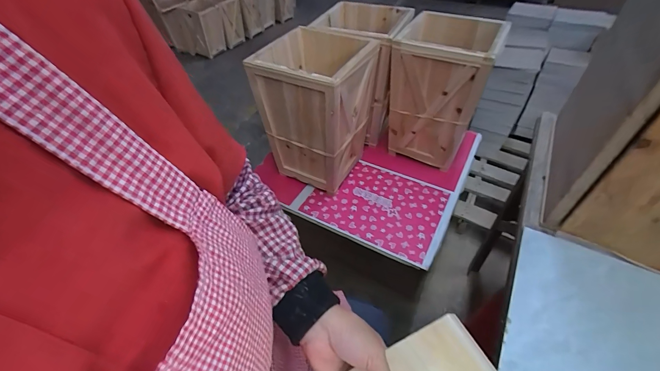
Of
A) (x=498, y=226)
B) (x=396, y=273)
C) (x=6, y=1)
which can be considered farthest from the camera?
(x=396, y=273)

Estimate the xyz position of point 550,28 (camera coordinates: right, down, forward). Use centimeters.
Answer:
(99.0, -70.3, 136.7)

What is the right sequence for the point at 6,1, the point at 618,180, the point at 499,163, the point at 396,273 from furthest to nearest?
the point at 499,163 > the point at 396,273 > the point at 618,180 > the point at 6,1

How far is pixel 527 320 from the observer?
1.278 ft

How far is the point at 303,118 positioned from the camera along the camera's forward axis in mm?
736

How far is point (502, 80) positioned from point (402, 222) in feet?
2.781

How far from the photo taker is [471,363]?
33.5 cm

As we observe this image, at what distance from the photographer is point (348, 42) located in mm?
774

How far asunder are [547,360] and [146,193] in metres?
0.452

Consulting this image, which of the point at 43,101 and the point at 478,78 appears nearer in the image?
the point at 43,101

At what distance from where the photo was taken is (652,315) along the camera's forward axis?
392 mm

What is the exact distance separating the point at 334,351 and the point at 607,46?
660 mm

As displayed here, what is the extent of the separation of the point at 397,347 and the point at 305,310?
11.6 cm

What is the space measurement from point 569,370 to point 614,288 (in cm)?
14.9

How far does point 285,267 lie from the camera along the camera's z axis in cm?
33.2

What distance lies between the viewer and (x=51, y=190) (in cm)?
13.6

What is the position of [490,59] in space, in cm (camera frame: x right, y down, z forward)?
(35.8, -28.0, 68.1)

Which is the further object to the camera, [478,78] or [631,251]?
[478,78]

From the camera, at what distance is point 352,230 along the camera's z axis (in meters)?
0.829

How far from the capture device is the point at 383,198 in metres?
0.899

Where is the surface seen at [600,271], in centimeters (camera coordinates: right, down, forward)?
(38.6, 12.3, 43.6)

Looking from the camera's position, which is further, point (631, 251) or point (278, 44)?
point (278, 44)

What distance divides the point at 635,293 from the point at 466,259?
813 mm
